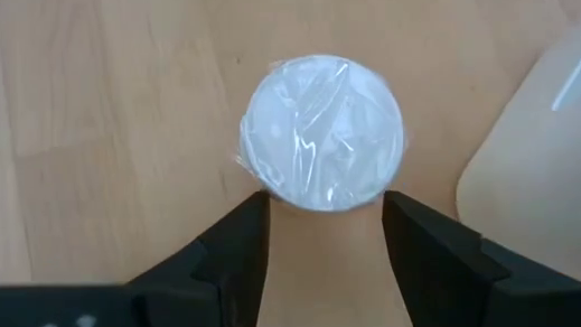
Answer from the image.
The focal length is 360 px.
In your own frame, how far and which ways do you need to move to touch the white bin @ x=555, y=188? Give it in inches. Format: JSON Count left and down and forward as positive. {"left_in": -2.4, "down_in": -0.4, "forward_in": -0.2}
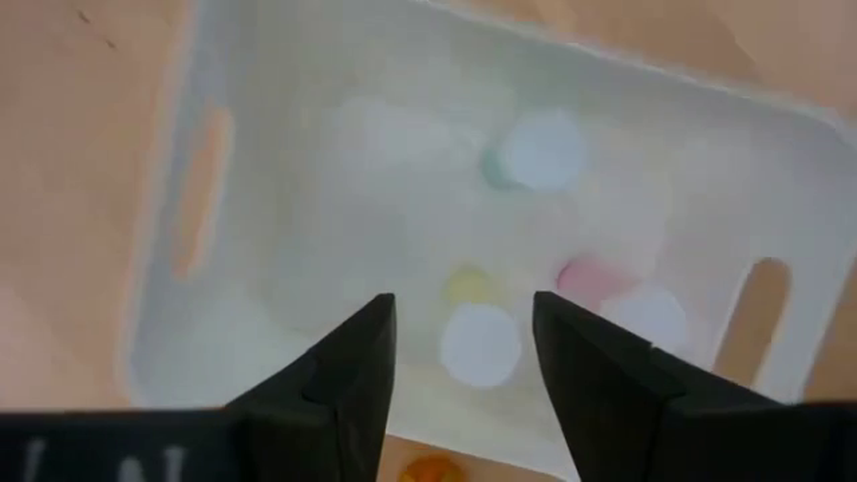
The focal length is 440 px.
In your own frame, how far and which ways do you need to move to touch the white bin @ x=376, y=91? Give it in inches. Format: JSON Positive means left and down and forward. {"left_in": 1.3, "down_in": -2.0, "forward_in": 4.1}
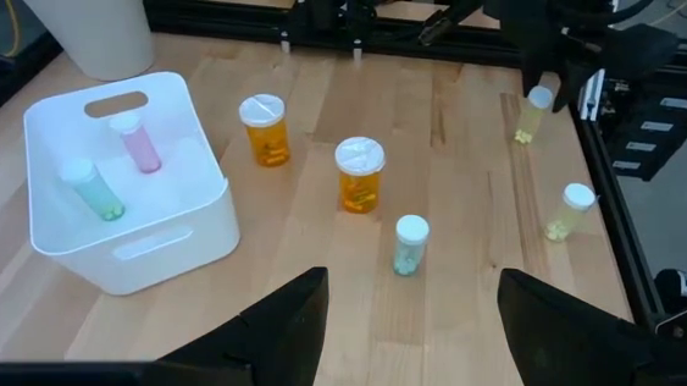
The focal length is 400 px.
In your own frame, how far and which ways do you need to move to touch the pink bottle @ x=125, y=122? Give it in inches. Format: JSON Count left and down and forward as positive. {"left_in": 10.0, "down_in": -0.7, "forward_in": 11.5}
